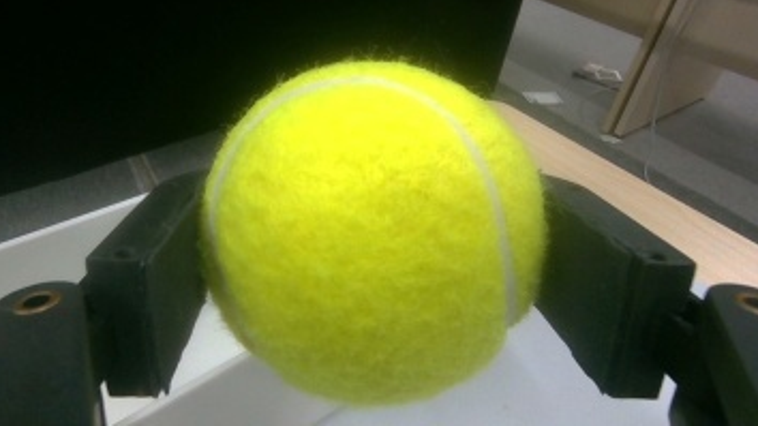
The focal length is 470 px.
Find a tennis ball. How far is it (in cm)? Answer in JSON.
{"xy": [373, 225], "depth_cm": 6.1}
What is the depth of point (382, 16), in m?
1.27
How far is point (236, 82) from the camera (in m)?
1.22
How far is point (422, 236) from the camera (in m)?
0.06
